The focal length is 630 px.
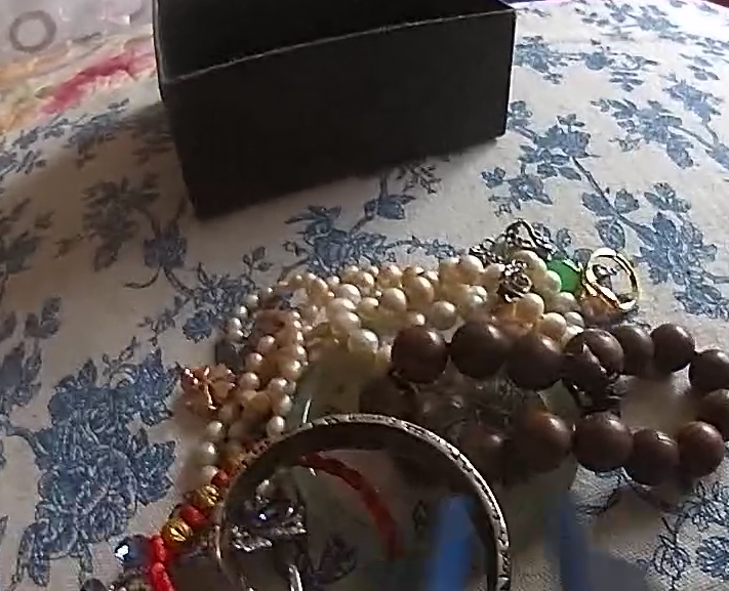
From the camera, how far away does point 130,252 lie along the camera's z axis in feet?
0.72

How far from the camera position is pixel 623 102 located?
27.0 cm

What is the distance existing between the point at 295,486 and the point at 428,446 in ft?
0.11

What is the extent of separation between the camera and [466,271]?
0.539ft

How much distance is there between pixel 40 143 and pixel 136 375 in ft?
0.63

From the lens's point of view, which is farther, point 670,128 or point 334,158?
point 670,128

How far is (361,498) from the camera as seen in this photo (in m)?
0.13

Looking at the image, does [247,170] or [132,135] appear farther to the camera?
[132,135]

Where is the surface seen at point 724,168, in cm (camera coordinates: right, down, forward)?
(14.6, -5.7, 22.8)

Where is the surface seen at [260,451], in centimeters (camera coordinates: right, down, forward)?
(-2.3, 3.3, 13.2)

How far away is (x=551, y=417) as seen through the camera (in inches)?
5.15

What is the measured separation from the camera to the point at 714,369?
5.73 inches

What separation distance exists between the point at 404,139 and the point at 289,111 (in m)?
0.05

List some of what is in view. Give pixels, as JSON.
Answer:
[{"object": "silver bangle", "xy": [388, 447]}]

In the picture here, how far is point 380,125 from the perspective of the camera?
0.23m

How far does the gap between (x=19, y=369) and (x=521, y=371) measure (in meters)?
0.16

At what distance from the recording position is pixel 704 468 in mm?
129

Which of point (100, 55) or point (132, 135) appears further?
point (100, 55)
